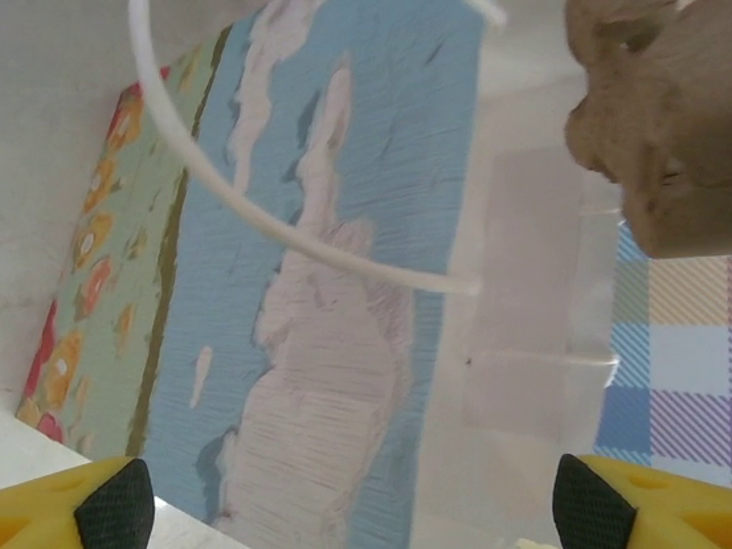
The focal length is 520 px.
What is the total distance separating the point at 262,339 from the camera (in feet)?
0.501

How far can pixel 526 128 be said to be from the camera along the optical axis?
10.04 inches

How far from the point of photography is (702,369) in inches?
26.38

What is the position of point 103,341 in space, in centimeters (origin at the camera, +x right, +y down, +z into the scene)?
(-11.8, 3.0, 22.8)

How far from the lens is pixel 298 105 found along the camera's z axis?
17.7 cm

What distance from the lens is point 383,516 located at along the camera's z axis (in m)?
0.110

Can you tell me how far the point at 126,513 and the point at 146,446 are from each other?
10.6 cm

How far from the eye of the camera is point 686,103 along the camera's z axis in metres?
0.115

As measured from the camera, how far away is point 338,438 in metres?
0.124

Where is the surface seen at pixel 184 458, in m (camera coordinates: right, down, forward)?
(-0.057, 0.058, 0.161)

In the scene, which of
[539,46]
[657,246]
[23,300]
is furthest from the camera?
[23,300]

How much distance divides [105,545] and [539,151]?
9.13 inches

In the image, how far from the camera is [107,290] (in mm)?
242

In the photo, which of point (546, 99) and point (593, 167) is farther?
point (546, 99)

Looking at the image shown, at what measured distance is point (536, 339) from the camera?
0.222 metres

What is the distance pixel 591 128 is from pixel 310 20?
0.105 metres

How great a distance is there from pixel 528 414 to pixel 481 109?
0.504 ft

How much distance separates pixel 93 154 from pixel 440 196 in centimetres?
27.1

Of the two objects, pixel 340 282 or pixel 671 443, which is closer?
pixel 340 282

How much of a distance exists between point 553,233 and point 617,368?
0.589 meters

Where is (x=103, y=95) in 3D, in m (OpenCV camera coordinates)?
(-0.164, -0.112, 0.320)

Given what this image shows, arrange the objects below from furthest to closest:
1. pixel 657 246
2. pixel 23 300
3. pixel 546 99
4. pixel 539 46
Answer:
pixel 23 300 > pixel 546 99 > pixel 539 46 > pixel 657 246

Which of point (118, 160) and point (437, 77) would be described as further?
point (118, 160)
